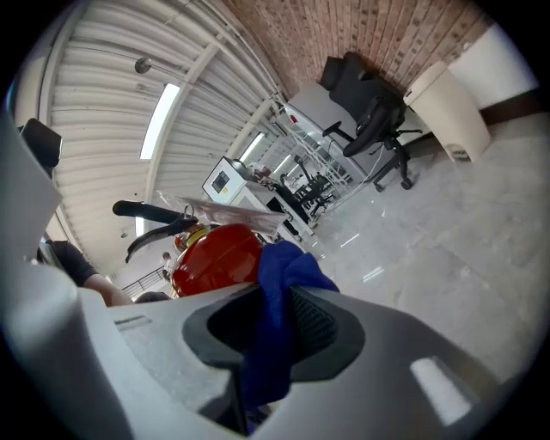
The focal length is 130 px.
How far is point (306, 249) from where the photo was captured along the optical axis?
4.109ft

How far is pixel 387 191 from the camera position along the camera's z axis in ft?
2.573

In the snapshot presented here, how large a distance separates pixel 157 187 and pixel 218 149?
1.784 m

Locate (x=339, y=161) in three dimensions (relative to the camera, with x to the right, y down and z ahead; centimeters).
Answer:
(92.7, -85.3, 170.6)

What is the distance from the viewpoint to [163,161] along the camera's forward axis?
2.031 metres

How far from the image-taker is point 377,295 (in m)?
0.301

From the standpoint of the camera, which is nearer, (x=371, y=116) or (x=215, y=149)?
(x=371, y=116)

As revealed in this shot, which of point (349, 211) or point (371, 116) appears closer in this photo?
point (371, 116)

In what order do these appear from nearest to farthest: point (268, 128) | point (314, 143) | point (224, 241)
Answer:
point (224, 241), point (314, 143), point (268, 128)

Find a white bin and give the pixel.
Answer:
[446,103]

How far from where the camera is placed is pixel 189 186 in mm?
3212

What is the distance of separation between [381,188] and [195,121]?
122.02 inches

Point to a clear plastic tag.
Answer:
[229,213]

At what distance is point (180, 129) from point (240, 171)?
1.980 m

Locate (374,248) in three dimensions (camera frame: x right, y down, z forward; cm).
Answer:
(42.8, 12.6, 48.6)

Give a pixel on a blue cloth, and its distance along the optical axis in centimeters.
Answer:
[283,289], 10.2 centimeters

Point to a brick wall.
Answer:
(336, 26)

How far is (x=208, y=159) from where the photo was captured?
3006 millimetres

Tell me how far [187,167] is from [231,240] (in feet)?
11.675

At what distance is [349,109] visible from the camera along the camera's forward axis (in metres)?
0.877

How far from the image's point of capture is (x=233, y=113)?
234.0cm
